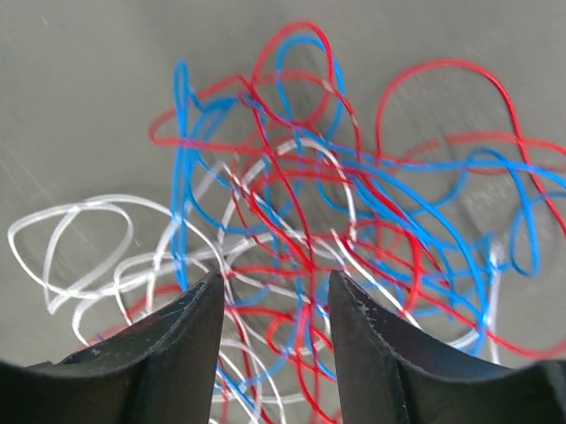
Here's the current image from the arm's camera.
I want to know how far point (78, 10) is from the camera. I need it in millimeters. About 211 millimeters.
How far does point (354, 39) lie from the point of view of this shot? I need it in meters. Around 0.191 meters.
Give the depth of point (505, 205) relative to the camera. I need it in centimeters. Depth: 19.6 centimeters.
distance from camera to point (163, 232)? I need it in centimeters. 23.3 centimeters from the camera.
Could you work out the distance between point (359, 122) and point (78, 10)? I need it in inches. 6.1 inches
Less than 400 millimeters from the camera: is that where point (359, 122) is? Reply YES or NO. YES
